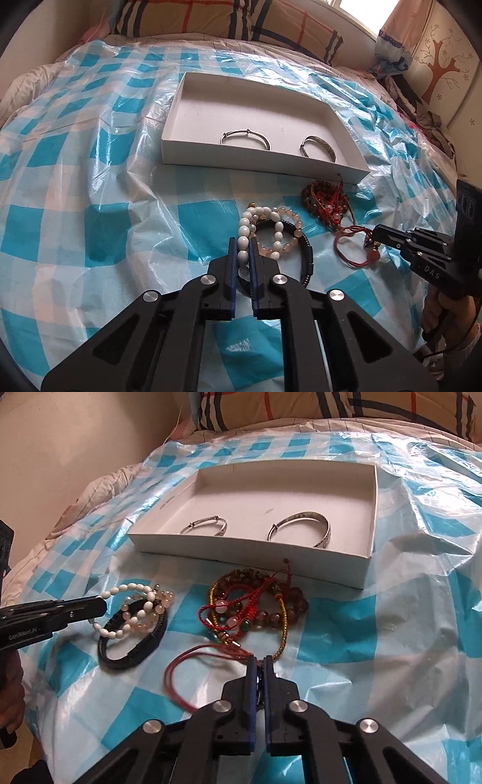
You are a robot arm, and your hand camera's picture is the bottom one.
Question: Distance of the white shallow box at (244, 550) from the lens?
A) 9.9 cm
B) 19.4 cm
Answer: B

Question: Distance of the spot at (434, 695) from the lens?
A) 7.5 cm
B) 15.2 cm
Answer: A

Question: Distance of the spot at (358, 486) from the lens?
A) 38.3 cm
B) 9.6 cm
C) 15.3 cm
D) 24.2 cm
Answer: D

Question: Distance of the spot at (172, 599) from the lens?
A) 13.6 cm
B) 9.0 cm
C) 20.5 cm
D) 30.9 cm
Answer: C

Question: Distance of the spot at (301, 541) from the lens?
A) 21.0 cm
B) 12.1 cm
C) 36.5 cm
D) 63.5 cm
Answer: A

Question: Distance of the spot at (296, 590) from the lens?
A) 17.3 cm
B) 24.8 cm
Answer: A

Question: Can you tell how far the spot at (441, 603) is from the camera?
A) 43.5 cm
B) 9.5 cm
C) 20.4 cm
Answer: B

